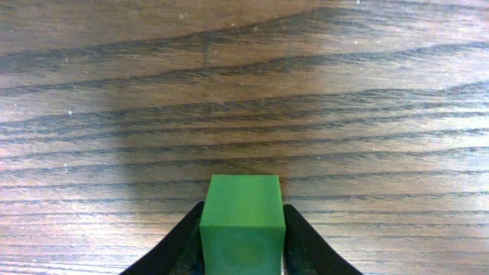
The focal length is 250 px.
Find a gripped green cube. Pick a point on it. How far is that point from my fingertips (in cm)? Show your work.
Where the fingertips would meet: at (243, 217), depth ~ 9.9 cm
Gripped green cube: at (241, 226), depth ~ 7.2 cm
Ahead = object depth - fingertip depth = 7.2 - 9.9 = -2.7 cm
Right of the fingertips ~ -0.1 cm
Down from the fingertips ~ -0.6 cm
Distance = sqrt(ahead**2 + right**2 + down**2) = sqrt((-2.7)**2 + (-0.1)**2 + (-0.6)**2) = 2.8 cm
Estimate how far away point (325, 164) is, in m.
0.095
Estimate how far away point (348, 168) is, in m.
0.095
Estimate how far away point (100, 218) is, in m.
0.111
